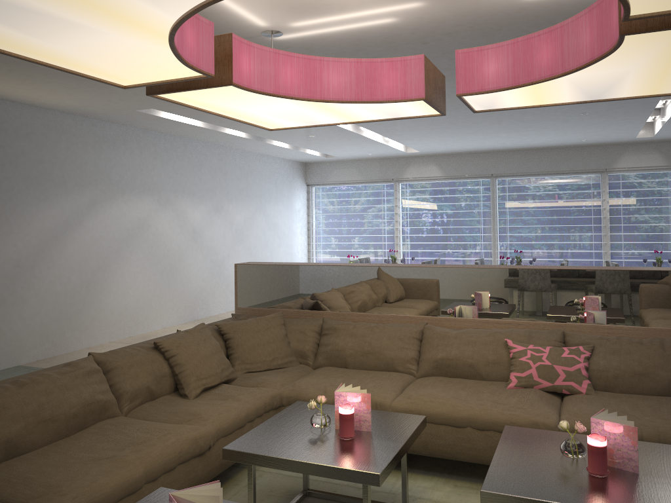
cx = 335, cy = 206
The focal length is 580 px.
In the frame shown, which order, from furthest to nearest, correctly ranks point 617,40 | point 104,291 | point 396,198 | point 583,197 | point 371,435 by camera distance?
point 396,198
point 583,197
point 104,291
point 371,435
point 617,40

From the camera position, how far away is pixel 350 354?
356 cm

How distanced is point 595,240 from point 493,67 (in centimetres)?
767

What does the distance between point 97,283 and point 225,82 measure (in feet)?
15.4

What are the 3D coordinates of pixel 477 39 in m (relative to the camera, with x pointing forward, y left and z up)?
(3.84, -0.94, 1.10)

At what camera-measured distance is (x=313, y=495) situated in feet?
8.99

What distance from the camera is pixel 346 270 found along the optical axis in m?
3.98

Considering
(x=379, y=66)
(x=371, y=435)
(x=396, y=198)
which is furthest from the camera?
(x=396, y=198)

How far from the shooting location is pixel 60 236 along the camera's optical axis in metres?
5.97

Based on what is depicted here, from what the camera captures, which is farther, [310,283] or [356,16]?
[310,283]

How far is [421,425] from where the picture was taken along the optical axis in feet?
8.38

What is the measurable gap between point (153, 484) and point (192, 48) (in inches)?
67.1

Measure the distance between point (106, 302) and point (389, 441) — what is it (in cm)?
504

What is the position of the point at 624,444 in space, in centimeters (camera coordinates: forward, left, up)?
(203, -101, -84)

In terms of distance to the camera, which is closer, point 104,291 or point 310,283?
point 310,283

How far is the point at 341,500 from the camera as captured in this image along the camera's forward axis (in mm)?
2685

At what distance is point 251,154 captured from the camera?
949 centimetres

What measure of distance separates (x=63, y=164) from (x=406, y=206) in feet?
20.4

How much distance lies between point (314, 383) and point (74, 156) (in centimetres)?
422

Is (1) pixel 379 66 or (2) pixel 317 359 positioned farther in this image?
(2) pixel 317 359

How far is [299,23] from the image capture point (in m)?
3.48

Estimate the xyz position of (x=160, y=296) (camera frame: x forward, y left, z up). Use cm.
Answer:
(734, 222, -115)

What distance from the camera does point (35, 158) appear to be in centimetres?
571
